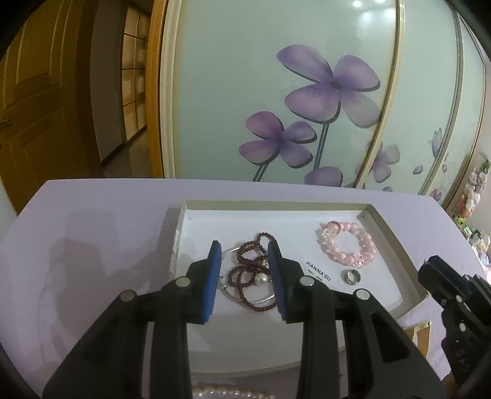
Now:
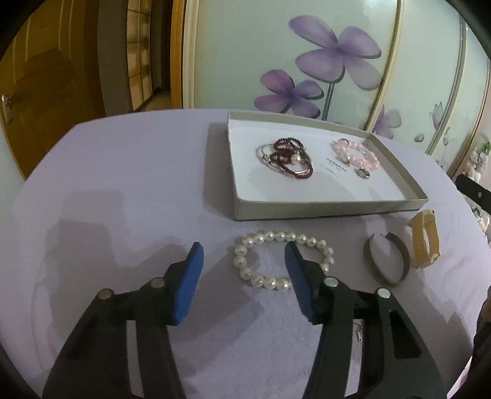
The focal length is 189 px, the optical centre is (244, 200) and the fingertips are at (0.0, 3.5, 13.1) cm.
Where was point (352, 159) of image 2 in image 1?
[341, 257]
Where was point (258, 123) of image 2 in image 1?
[222, 212]
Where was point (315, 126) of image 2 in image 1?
[297, 209]
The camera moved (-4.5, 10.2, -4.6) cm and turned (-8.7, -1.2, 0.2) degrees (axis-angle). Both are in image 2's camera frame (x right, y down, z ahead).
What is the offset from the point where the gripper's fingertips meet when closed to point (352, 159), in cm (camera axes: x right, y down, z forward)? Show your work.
In image 1: (341, 257)
Lens distortion: too large to triangulate
Depth by eye ≈ 25.5 cm
Right of the camera ≈ 16.8 cm
Down from the camera ≈ -6.4 cm
Offset = (right, down, depth) - fingertips = (16.8, -6.4, 25.5) - (0.0, 3.5, 13.1) = (16.8, -9.9, 12.4) cm
Between the fingers? no
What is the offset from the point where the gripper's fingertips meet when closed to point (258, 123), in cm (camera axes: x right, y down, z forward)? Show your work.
In image 1: (222, 212)
Lens distortion: too large to triangulate
Depth by eye ≈ 28.4 cm
Right of the camera ≈ 2.3 cm
Down from the camera ≈ -12.3 cm
Offset = (right, down, depth) - fingertips = (2.3, -12.3, 28.4) - (0.0, 3.5, 13.1) = (2.3, -15.8, 15.3) cm
Between the fingers? no
